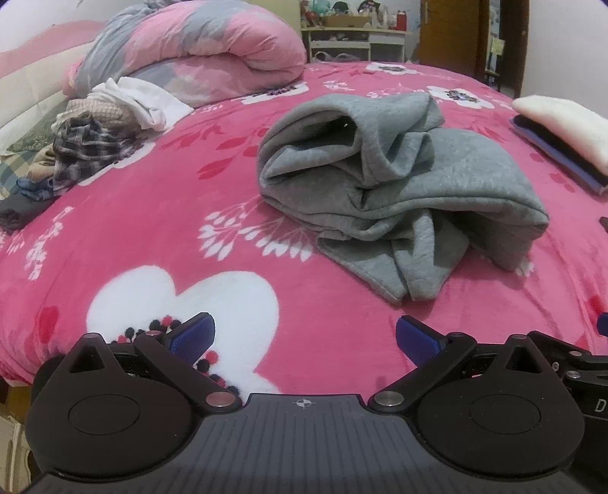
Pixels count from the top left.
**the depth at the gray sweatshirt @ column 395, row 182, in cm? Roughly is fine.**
21 centimetres, roughly.

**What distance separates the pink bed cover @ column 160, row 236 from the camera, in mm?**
The pink bed cover @ column 160, row 236 sits about 291 millimetres away.

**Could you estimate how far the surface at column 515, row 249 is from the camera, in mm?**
Its depth is about 203 millimetres.

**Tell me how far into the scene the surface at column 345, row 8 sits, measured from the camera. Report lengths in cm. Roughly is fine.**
I'd estimate 157 centimetres.

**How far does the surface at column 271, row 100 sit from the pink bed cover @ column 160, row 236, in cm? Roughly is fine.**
It's about 50 centimetres.

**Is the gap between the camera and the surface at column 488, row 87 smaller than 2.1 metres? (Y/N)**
Y.

